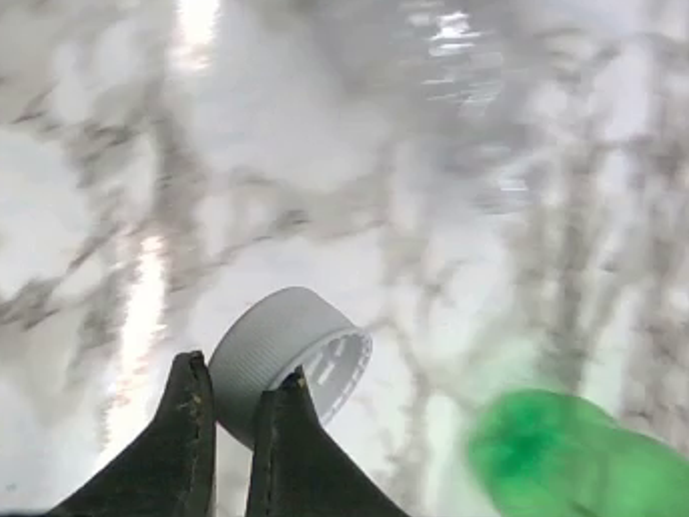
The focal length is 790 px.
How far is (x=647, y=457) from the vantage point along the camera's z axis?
284 mm

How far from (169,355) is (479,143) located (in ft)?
0.490

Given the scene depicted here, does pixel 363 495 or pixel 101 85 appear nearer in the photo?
pixel 363 495

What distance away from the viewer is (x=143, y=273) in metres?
0.281

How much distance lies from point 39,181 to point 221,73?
0.074 m

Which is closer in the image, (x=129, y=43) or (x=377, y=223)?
(x=129, y=43)

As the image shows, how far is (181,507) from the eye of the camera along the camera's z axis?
7.9 cm

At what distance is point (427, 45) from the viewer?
12.11 inches

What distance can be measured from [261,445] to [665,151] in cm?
31.0

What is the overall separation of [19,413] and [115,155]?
0.099m

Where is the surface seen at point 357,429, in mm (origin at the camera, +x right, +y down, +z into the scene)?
(5, 71, 326)

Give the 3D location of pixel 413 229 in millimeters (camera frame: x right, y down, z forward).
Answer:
(27, -12, 319)

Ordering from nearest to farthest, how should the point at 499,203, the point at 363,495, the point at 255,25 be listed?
the point at 363,495
the point at 255,25
the point at 499,203

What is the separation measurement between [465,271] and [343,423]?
8.1 cm

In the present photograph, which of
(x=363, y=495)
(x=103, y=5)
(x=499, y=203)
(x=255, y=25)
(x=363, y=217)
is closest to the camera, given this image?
(x=363, y=495)

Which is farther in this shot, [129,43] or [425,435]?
[425,435]

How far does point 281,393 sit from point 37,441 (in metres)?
0.192

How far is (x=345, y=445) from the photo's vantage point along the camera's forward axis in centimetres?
32.6

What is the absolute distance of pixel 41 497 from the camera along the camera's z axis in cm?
28.1

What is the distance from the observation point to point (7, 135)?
256mm

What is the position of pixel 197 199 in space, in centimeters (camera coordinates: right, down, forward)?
(-5.4, -2.1, 28.4)

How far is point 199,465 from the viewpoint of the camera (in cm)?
9.2

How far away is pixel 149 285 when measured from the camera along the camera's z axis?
28.3 centimetres
